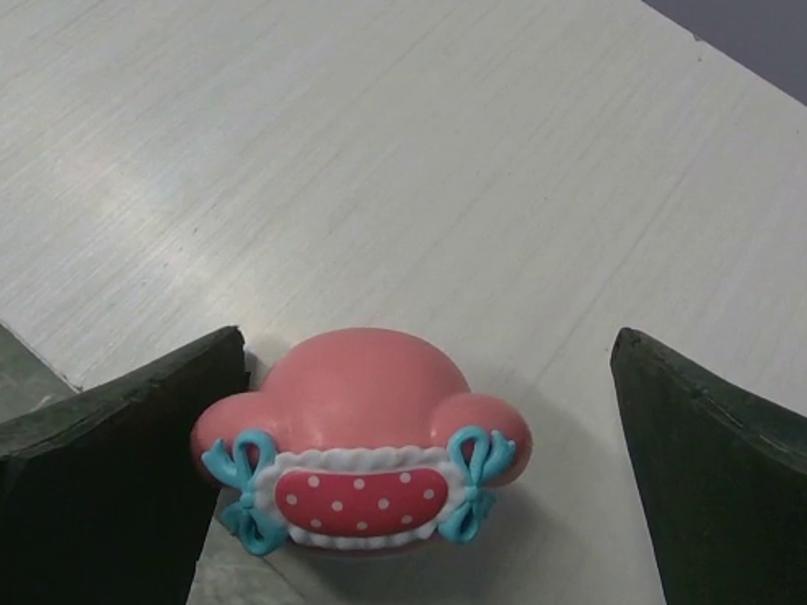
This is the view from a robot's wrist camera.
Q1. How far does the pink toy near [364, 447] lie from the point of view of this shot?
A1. ~97 millimeters.

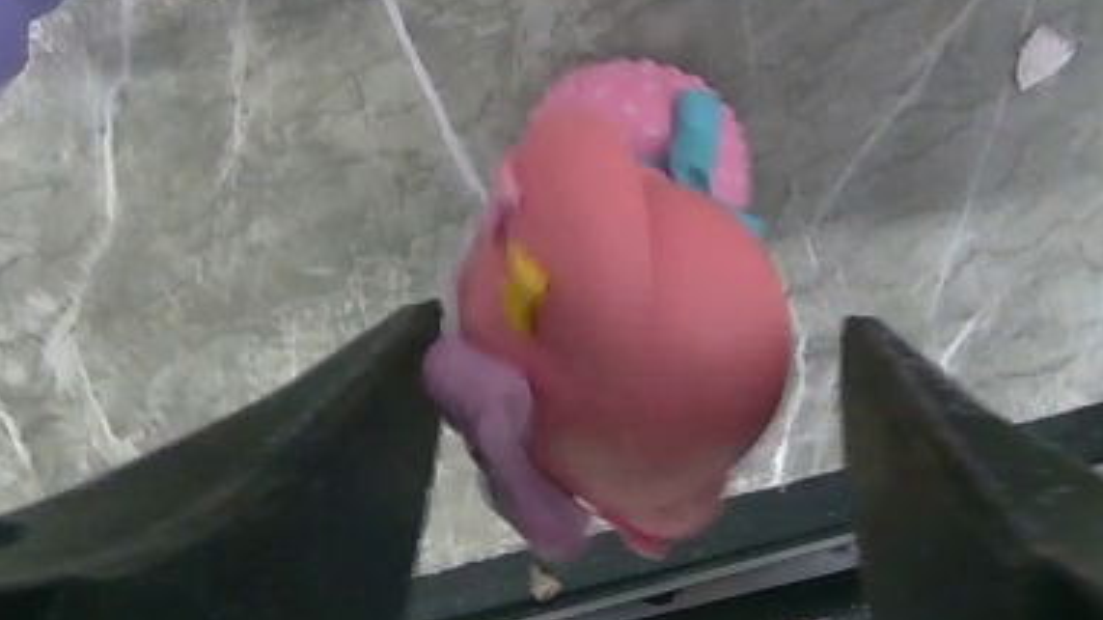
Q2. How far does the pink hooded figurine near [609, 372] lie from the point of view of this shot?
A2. ~121 millimeters.

